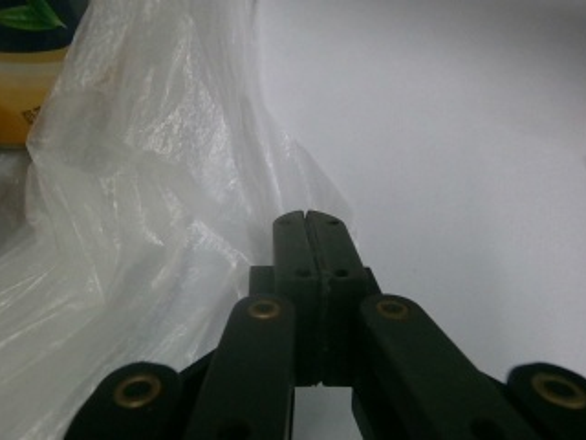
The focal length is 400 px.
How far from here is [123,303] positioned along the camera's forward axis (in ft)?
0.280

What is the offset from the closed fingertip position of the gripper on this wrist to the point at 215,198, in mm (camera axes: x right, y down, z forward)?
(-23, -12, -12)

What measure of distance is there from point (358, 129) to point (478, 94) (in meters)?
0.053

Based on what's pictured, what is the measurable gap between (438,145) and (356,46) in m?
0.053

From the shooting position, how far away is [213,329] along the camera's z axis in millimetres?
88

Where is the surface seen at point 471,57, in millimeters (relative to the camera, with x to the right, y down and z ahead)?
(72, -65, 164)

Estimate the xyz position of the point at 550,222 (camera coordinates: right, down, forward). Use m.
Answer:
(0.083, 0.001, 0.134)

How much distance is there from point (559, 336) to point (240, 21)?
5.98 inches

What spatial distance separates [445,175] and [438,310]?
0.154 feet

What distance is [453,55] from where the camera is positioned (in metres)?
0.163

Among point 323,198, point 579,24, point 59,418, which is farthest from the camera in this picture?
point 579,24

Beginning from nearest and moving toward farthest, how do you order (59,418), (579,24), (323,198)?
(59,418), (323,198), (579,24)

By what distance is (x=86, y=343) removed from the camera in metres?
0.080

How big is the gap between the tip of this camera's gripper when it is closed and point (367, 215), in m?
0.025

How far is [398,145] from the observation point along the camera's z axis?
5.47 inches

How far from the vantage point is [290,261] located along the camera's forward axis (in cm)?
8.1

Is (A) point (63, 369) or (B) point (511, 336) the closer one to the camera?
(A) point (63, 369)

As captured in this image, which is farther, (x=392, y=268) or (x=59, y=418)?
(x=392, y=268)

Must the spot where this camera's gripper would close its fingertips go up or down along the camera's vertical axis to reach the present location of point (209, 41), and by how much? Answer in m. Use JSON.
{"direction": "up", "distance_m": 0.071}

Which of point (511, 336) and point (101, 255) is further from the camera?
point (511, 336)

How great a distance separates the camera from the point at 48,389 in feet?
0.249

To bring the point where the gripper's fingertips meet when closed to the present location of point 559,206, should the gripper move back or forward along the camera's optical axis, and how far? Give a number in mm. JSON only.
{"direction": "forward", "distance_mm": 24}

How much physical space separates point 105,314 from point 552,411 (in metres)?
0.080

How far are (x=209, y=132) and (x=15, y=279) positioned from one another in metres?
0.062

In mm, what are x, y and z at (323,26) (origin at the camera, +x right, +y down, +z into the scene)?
(12, -79, 162)

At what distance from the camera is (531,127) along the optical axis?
151 mm

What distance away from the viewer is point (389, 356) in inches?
2.30
